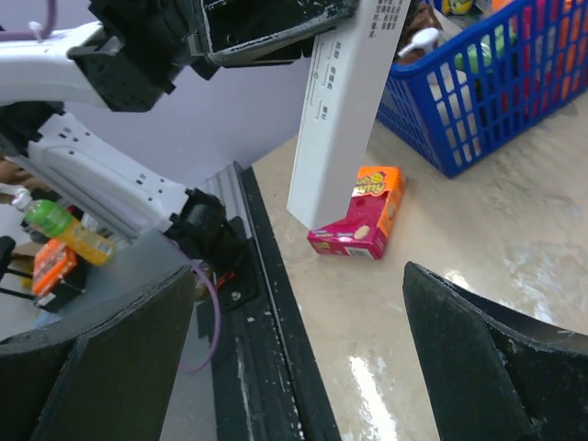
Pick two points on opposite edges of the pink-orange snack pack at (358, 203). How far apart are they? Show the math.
Physical size ≈ 14.1 cm
Edge pixels: (342, 254), (371, 166)
Apparent size = √((371 − 342)² + (254 − 166)²) = 93 px
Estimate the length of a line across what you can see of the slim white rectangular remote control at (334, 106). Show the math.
Physical size ≈ 3.4 cm
Edge pixels: (305, 98), (374, 119)
Apparent size = √((374 − 305)² + (119 − 98)²) = 72 px
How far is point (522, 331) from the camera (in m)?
0.078
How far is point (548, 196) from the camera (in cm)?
42.4
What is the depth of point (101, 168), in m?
0.464
